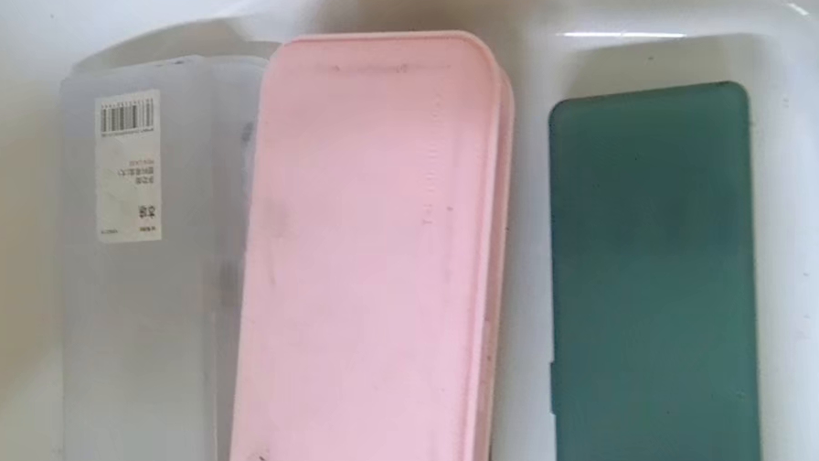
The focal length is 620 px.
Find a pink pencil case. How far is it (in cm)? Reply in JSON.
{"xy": [375, 256], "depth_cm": 21.1}
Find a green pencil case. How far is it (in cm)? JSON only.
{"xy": [649, 156], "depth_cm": 21.6}
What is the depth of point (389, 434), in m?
0.207
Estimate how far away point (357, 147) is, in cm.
21.4
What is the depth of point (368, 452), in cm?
20.9
